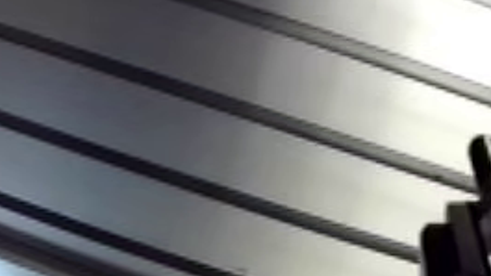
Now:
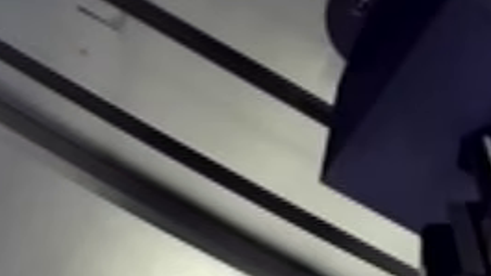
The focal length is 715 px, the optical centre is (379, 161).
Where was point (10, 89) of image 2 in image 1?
out of view
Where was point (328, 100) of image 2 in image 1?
out of view
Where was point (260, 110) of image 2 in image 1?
out of view
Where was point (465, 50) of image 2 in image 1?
out of view
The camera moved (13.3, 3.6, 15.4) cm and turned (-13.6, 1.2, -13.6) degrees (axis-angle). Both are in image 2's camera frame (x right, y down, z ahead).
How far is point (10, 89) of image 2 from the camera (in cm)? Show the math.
Same point in image 1: out of view, so can't triangulate
Depth by eye ~ 28.5 cm
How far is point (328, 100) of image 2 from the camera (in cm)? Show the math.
Same point in image 1: out of view, so can't triangulate
Depth by eye ~ 28.2 cm
